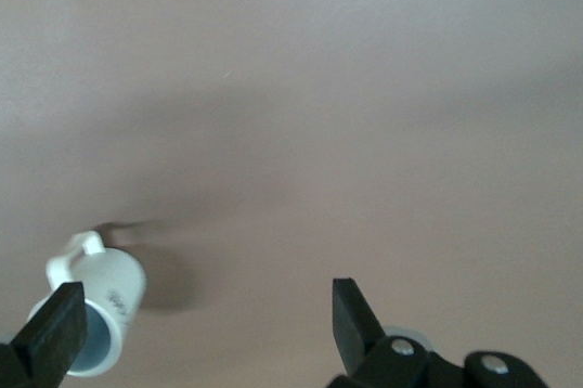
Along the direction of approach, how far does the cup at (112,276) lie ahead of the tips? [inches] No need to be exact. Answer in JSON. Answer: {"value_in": 9}
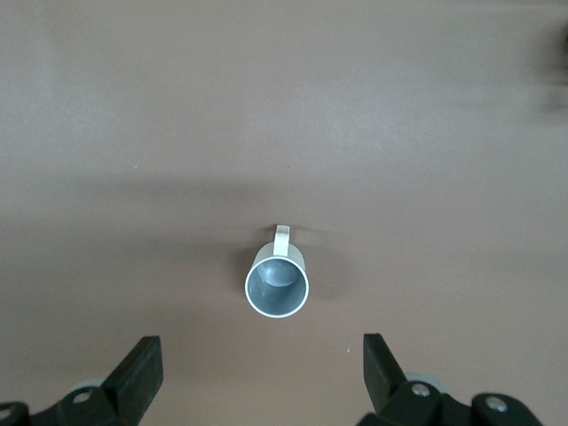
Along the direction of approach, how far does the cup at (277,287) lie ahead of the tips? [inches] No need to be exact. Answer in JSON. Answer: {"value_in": 14}
